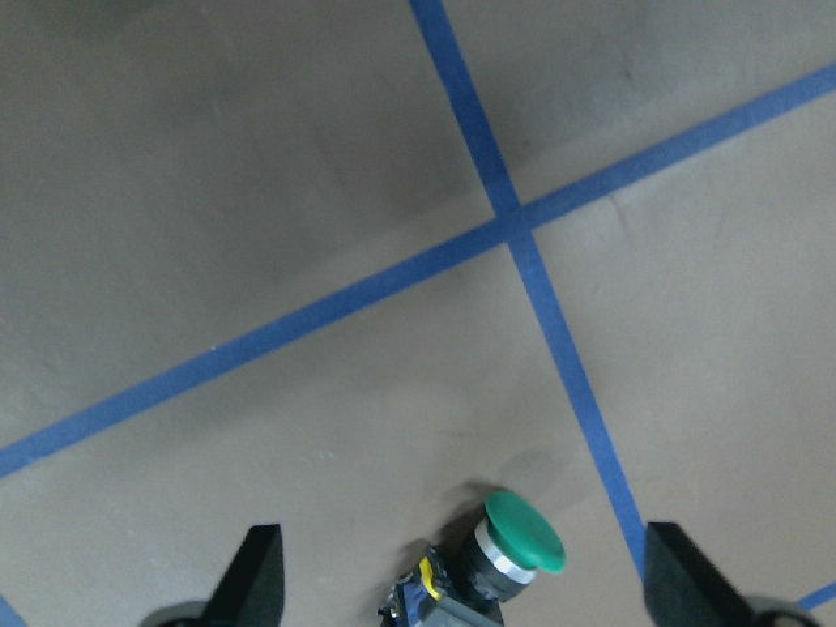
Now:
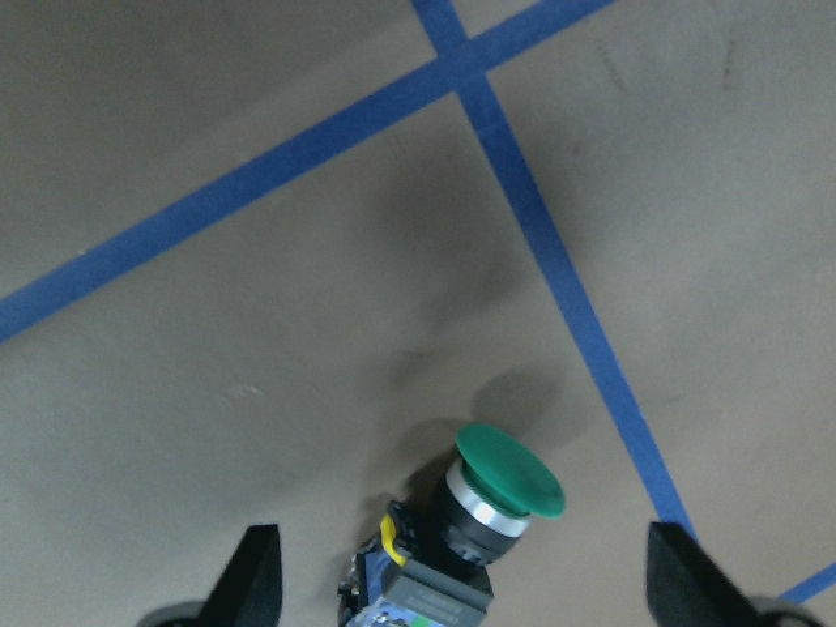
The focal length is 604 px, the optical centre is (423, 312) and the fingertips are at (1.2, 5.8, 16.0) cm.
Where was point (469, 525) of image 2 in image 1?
[490, 572]
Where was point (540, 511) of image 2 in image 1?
[545, 565]
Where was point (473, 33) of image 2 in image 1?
[525, 202]
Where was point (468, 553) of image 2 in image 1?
[489, 594]
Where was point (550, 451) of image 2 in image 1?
[556, 515]
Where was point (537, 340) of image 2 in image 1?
[552, 427]
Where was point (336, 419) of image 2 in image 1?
[390, 481]
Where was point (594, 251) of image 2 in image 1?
[603, 364]
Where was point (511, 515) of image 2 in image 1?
[523, 567]
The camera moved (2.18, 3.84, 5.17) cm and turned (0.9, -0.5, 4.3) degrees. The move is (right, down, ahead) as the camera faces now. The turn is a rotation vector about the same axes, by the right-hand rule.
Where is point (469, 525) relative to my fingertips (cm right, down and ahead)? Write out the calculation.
Match in image 1: (490, 572)
Lens distortion: small
Without the rotation = (490, 572) rotated by (-0.9, 0.5, -4.3) degrees = (516, 578)
Disparity in y = 578 - 525 = 53 px
Pixels from centre = 578 - 312 = 266 px
Depth = (focal length * move down - pixels from centre * move ahead) / disparity = (604 * 3.84 - 266 * 5.17) / 53 = (2319.36 - 1375.22) / 53 = 944.14 / 53 = 17.8 cm
Right of the camera = (x - centre x) * depth / focal length = (469 - 423) * 17.8 / 604 = 1.4 cm
Down from the camera = (y - centre y) * depth / focal length = (525 - 312) * 17.8 / 604 = 6.3 cm
From the fingertips = (right, down, depth) - fingertips = (1.4, 6.3, 17.8) - (1.2, 5.8, 16.0) = (0.2, 0.5, 1.8) cm
If I closed now, would that point be between the fingertips? no
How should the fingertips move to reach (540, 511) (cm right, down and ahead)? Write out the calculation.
Match in image 1: (545, 565)
Lens distortion: small
Without the rotation = (545, 565) rotated by (-0.9, 0.5, -4.3) degrees = (570, 567)
Disparity in y = 567 - 511 = 56 px
Pixels from centre = 567 - 312 = 255 px
Depth = (focal length * move down - pixels from centre * move ahead) / disparity = (604 * 3.84 - 255 * 5.17) / 56 = (2319.36 - 1318.35) / 56 = 1001.01 / 56 = 17.9 cm
Right of the camera = (x - centre x) * depth / focal length = (540 - 423) * 17.9 / 604 = 3.5 cm
Down from the camera = (y - centre y) * depth / focal length = (511 - 312) * 17.9 / 604 = 5.9 cm
From the fingertips = (right, down, depth) - fingertips = (3.5, 5.9, 17.9) - (1.2, 5.8, 16.0) = (2.3, 0.1, 1.9) cm
If I closed now, would that point be between the fingertips? no
